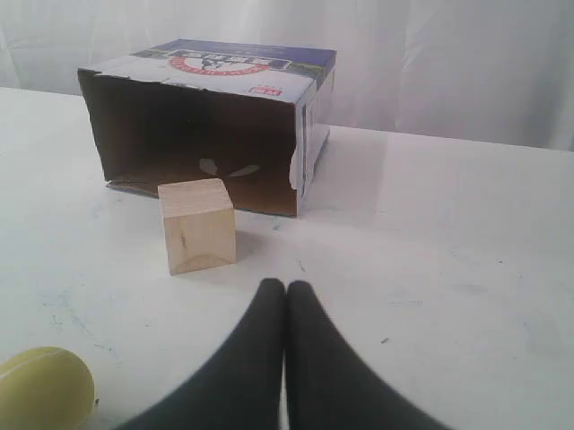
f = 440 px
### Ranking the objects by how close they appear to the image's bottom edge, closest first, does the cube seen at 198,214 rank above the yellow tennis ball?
no

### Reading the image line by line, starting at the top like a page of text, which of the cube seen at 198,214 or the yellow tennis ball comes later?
the yellow tennis ball

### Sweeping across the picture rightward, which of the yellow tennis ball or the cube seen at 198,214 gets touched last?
the cube

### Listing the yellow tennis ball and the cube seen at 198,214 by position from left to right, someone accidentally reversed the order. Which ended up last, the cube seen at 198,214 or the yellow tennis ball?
the yellow tennis ball

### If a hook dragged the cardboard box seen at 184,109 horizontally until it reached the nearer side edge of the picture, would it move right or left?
left

